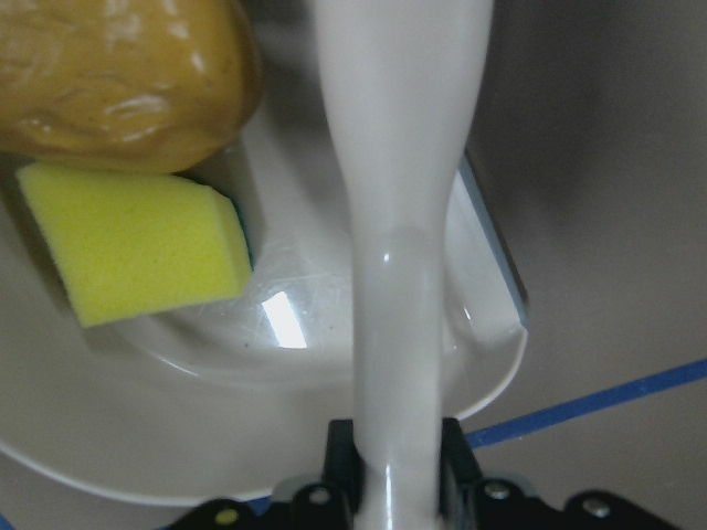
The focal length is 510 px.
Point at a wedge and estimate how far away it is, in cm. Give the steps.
Location: (144, 247)
Edge pixels: (49, 248), (234, 210)
Size in the image = √((234 - 49)² + (248 - 210)²) = 189 px
Physical size ≈ 5.6 cm
Depth = focal length × physical size / size in the image = 510 × 5.6 / 189 = 15.1 cm
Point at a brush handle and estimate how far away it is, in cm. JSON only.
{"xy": [398, 220], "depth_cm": 12.4}
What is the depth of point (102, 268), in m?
0.152
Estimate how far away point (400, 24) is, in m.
0.109
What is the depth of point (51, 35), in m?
0.114
